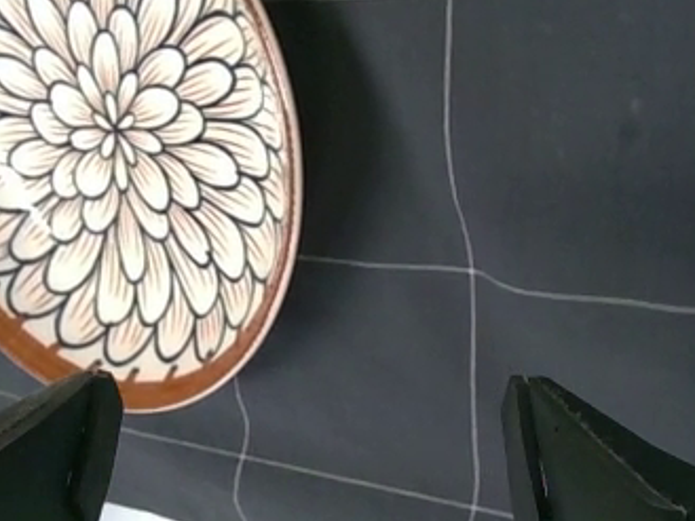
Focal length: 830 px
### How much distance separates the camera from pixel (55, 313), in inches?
13.6 inches

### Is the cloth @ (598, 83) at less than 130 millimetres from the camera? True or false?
False

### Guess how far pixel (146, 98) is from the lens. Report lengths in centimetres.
30.1 centimetres

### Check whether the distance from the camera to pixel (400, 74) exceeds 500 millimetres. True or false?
False

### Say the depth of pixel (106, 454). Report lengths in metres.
0.151 metres

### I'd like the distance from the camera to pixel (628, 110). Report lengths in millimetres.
223 millimetres

